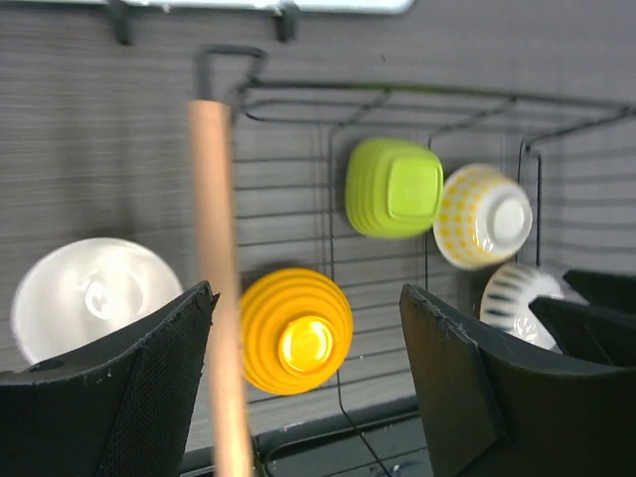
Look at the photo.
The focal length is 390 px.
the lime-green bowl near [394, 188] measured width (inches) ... 3.7
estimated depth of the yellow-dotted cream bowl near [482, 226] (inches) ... 15.8
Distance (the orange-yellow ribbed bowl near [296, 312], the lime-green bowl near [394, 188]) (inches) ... 5.7
